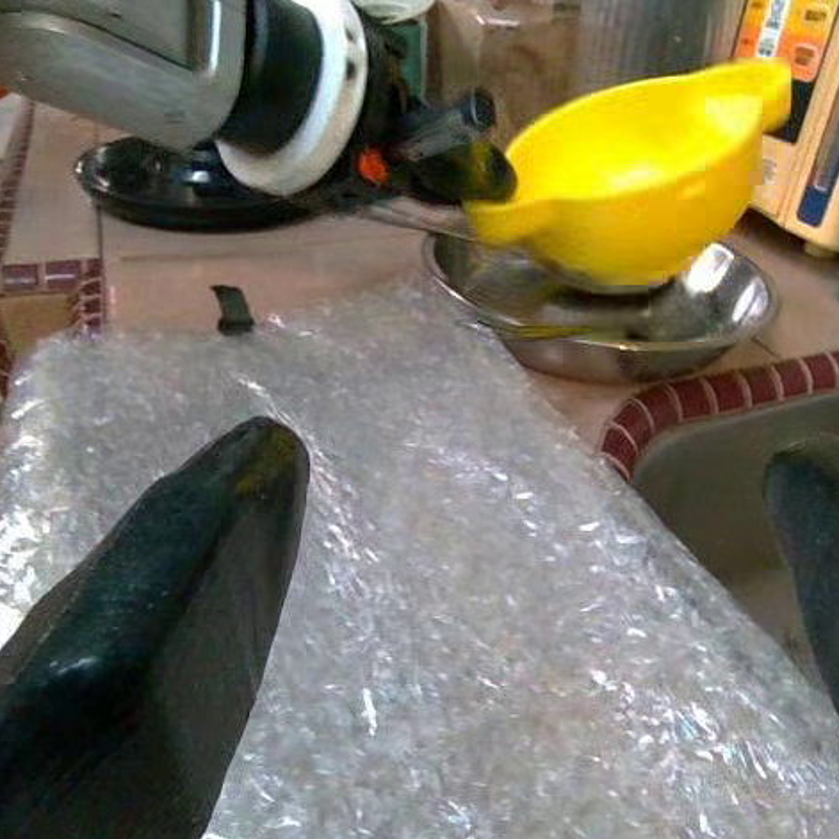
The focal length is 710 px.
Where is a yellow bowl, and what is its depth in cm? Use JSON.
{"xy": [684, 134], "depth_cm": 30.7}
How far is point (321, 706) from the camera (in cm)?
15.0
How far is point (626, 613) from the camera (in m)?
0.175
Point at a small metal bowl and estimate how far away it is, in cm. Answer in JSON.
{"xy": [724, 312], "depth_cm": 33.0}
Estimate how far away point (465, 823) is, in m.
0.132
